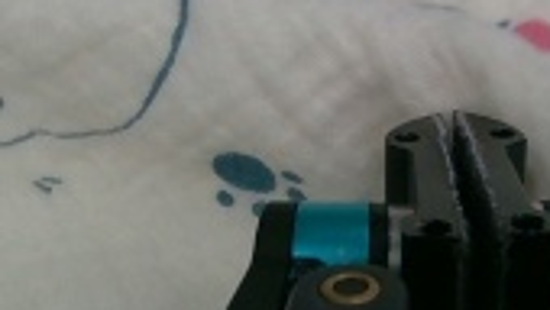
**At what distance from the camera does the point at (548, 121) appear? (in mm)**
approx. 110 millimetres

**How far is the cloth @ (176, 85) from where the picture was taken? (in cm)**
approx. 11.8 centimetres

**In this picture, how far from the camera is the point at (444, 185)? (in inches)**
approx. 3.4 inches

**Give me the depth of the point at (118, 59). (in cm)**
approx. 12.0 centimetres

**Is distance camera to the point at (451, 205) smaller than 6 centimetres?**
no

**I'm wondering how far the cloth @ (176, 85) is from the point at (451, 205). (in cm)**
approx. 5.5 centimetres

